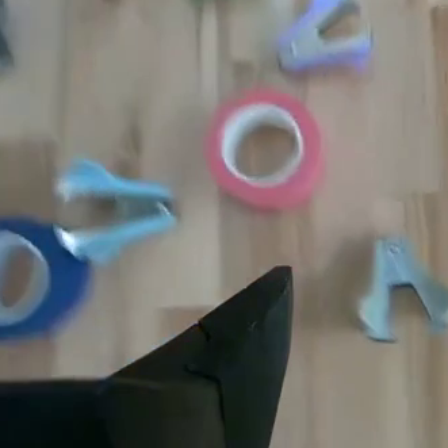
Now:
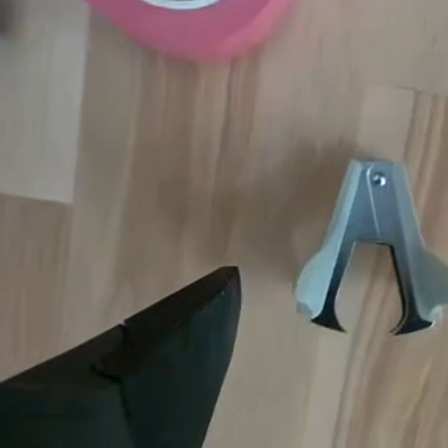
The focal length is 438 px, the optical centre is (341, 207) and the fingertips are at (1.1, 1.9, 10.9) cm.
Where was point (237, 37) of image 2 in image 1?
[300, 189]
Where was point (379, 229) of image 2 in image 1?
[403, 276]
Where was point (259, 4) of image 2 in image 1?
[310, 169]
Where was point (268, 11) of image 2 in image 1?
[315, 172]
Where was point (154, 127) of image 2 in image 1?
[260, 250]
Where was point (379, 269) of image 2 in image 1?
[412, 305]
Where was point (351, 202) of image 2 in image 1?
[381, 264]
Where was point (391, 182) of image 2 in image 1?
[402, 248]
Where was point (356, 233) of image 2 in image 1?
[389, 281]
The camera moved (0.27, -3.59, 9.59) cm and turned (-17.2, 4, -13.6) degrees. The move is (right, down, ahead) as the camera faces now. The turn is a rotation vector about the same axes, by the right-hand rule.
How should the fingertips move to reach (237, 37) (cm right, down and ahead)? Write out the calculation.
Match in image 1: (300, 189)
Lens distortion: small
With the camera's turn undone = (300, 189) rotated by (17.2, -4, 13.6) degrees = (288, 38)
Disparity in x = 288 - 237 = 51 px
Pixels from centre = 288 - 341 = -53 px
Depth = (focal length · move right - pixels from centre · move ahead) / disparity = (438 · 0.27 - (-53) · 9.59) / 51 = (118.26 - (-508.27)) / 51 = 626.53 / 51 = 12.3 cm
Right of the camera = (x - centre x) · depth / focal length = (237 - 341) · 12.3 / 438 = -2.9 cm
Down from the camera = (y - centre y) · depth / focal length = (37 - 207) · 12.3 / 438 = -4.8 cm
Offset = (right, down, depth) - fingertips = (-2.9, -4.8, 12.3) - (1.1, 1.9, 10.9) = (-4.0, -6.7, 1.4) cm
Would the fingertips close on that exact spot? no
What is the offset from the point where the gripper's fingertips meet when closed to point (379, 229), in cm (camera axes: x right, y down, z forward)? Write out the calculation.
Match in image 1: (403, 276)
Lens distortion: small
With the camera's turn undone = (403, 276) rotated by (17.2, -4, 13.6) degrees = (370, 154)
Disparity in y = 154 - 229 = -75 px
Pixels from centre = 154 - 207 = -53 px
Depth = (focal length · move down - pixels from centre · move ahead) / disparity = (438 · (-3.59) - (-53) · 9.59) / (-75) = (-1572.42 - (-508.27)) / (-75) = -1064.15 / (-75) = 14.2 cm
Right of the camera = (x - centre x) · depth / focal length = (379 - 341) · 14.2 / 438 = 1.2 cm
Down from the camera = (y - centre y) · depth / focal length = (229 - 207) · 14.2 / 438 = 0.7 cm
Offset = (right, down, depth) - fingertips = (1.2, 0.7, 14.2) - (1.1, 1.9, 10.9) = (0.1, -1.2, 3.3) cm
Would the fingertips close on that exact spot? no
